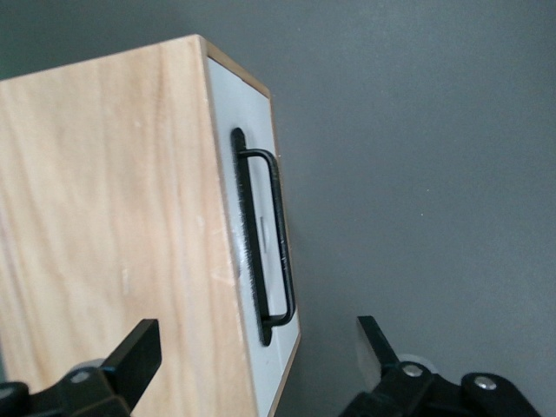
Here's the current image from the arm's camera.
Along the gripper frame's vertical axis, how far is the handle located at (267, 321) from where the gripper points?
52 millimeters down
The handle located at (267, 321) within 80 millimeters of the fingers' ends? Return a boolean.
False
